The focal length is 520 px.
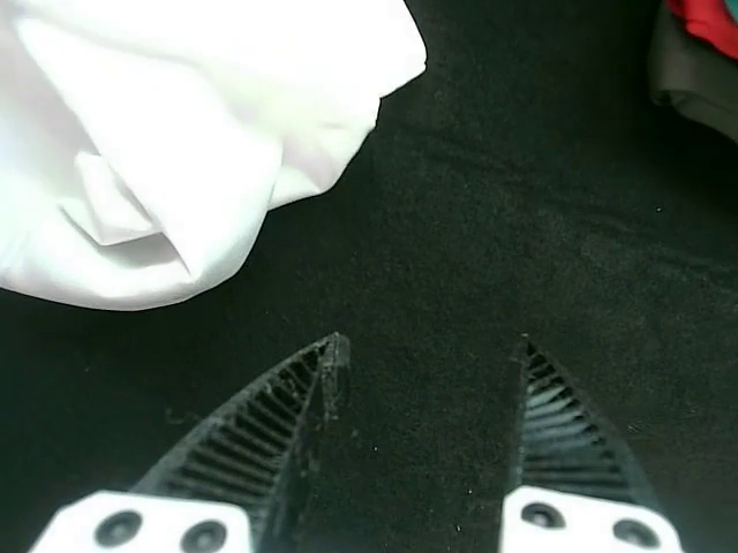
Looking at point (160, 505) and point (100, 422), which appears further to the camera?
point (100, 422)

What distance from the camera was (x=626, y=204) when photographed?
0.746ft

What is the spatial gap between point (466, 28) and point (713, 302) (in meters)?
0.160

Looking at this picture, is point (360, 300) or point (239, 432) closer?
point (239, 432)

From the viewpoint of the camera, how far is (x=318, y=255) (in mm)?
220

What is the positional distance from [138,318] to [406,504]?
0.131 m

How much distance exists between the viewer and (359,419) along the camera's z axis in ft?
0.695

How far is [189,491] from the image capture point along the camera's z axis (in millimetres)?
83

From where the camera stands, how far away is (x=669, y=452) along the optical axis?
0.705 ft

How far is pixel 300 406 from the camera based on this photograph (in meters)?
0.107

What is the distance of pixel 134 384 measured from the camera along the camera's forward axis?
211 mm

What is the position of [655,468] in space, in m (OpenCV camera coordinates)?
(0.119, 0.081, 0.214)

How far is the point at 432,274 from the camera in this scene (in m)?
0.220

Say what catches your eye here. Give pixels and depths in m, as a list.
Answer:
- white mount [151, 529]: 0.074 m

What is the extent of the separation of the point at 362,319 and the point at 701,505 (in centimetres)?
15.7

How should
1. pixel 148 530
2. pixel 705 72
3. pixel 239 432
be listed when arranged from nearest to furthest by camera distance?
pixel 148 530 < pixel 239 432 < pixel 705 72

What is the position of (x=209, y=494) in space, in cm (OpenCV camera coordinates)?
(-2.4, 3.6, 8.4)

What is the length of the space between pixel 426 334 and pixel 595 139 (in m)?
0.114
